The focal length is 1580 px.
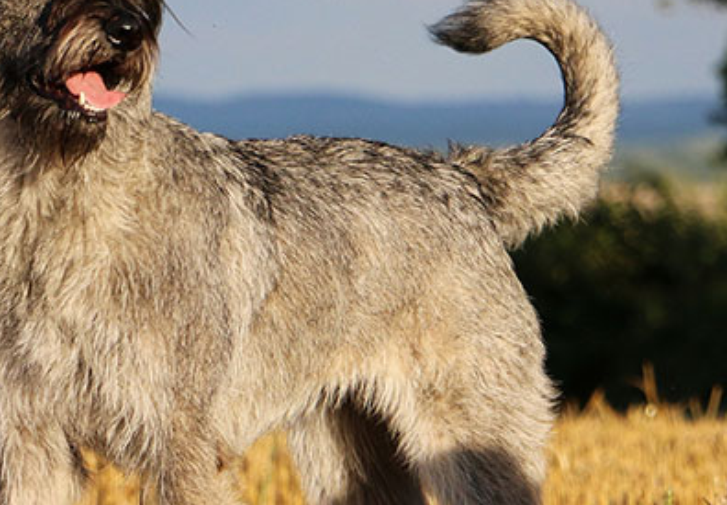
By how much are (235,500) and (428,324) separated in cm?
101

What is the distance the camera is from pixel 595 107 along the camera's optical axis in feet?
19.5

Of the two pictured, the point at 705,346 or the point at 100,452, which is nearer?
the point at 100,452

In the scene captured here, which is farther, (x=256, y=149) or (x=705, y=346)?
(x=705, y=346)

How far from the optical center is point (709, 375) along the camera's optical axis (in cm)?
1991

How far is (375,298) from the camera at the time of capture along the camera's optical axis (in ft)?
16.9

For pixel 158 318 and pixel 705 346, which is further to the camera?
pixel 705 346

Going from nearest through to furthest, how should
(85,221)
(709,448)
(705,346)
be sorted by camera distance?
(85,221), (709,448), (705,346)

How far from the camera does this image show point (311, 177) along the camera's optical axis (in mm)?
5236

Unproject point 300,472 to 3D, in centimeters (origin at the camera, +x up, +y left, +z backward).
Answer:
(-79, 23, -562)

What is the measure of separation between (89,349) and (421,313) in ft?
4.22

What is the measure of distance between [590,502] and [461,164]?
77.4 inches

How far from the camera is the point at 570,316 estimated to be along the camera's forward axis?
2165 cm

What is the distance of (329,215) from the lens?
16.9ft

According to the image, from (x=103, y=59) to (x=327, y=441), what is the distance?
1.82 m

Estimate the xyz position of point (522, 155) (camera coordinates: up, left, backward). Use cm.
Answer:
(36, -59, -585)

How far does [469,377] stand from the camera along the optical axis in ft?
17.2

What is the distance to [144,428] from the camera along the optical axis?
445 centimetres

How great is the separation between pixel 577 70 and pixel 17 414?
256 cm

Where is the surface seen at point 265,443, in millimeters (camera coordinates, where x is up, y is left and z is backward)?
(-1079, 555, -8896)

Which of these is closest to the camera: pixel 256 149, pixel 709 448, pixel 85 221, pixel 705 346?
pixel 85 221

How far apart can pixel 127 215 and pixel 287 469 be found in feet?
13.3

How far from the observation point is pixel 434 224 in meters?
5.33
